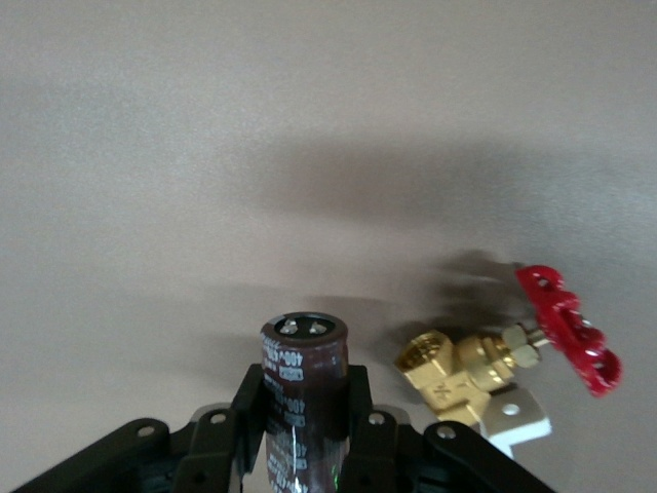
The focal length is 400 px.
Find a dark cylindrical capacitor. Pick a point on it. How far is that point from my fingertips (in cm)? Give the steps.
Where the fingertips would meet: at (306, 401), depth ≈ 16.4 cm
Dark cylindrical capacitor: at (304, 344), depth ≈ 12.3 cm
Forward = object depth - fingertip depth = 12.3 - 16.4 = -4.1 cm
Right of the fingertips ≈ 0.2 cm
Down from the fingertips ≈ -3.3 cm
Total distance = sqrt(forward^2 + right^2 + down^2) = sqrt((-4.1)^2 + 0.2^2 + (-3.3)^2) = 5.3 cm
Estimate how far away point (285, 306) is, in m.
0.177
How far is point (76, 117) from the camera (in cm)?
16.3
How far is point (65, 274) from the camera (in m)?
0.176
